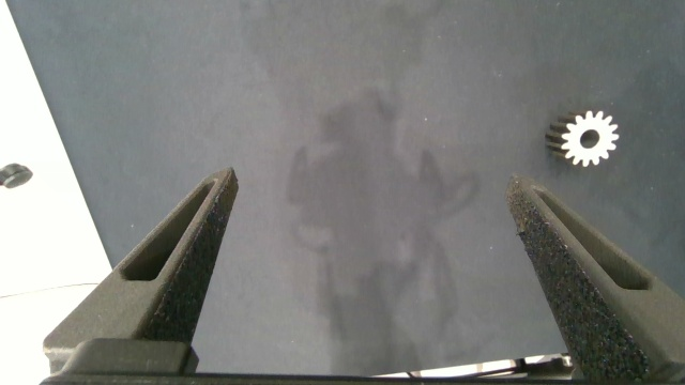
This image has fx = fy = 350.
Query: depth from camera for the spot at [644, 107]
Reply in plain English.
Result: The spot at [644, 107] is at a depth of 282 mm.
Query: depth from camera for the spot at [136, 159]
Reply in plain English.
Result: The spot at [136, 159] is at a depth of 310 mm.
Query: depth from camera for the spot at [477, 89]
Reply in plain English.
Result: The spot at [477, 89] is at a depth of 285 mm.
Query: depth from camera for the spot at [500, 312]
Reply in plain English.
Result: The spot at [500, 312] is at a depth of 336 mm.
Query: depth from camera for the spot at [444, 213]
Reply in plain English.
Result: The spot at [444, 213] is at a depth of 313 mm.
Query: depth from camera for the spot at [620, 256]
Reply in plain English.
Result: The spot at [620, 256] is at a depth of 87 mm.
